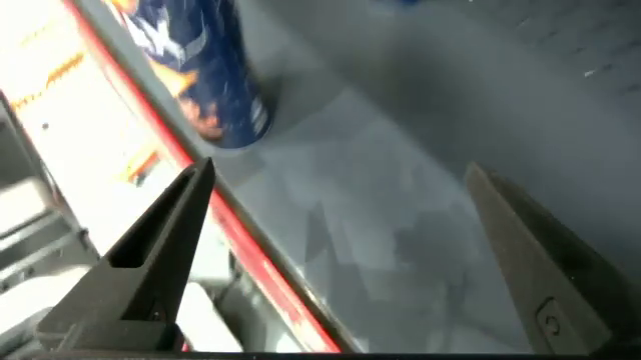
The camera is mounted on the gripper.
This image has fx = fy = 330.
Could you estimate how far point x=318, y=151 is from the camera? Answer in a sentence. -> Its depth is about 283 mm.
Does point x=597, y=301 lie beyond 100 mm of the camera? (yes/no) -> no
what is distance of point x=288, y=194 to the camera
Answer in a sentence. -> That's 267 mm.
